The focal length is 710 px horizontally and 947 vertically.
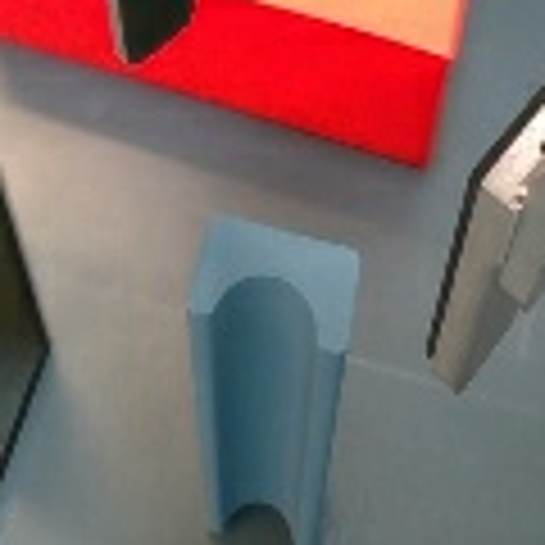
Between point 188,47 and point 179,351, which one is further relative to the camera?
point 188,47

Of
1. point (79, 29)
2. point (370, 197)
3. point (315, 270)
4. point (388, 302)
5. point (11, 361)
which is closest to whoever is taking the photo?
point (315, 270)

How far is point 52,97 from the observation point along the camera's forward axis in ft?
1.114

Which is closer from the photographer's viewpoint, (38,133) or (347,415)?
(347,415)

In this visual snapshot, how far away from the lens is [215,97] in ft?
1.104

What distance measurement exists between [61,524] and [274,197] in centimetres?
13.7

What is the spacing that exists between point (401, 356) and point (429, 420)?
2.3 centimetres

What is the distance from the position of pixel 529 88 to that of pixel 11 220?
0.249 metres

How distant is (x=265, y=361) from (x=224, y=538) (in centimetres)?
7.2

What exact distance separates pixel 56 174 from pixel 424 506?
19.0cm

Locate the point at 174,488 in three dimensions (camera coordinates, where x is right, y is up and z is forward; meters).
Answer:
(-0.035, -0.058, 0.249)

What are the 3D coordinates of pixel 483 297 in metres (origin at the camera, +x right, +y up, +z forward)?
(0.035, -0.003, 0.118)

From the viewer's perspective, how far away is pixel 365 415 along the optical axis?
26.5 centimetres

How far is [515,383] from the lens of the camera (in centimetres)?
27.3

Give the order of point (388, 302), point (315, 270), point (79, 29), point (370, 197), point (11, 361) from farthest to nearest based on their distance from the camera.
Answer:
point (79, 29)
point (370, 197)
point (388, 302)
point (11, 361)
point (315, 270)

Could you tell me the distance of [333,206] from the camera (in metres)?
0.312

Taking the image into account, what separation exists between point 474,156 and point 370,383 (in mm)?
107

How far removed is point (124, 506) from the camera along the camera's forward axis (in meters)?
0.246

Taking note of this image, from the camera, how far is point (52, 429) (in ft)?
0.849

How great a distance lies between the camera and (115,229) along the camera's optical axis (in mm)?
303

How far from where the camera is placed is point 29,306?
0.254 m

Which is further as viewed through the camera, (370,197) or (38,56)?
(38,56)

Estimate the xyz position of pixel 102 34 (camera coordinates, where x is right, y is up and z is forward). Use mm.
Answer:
(-80, 84, 335)
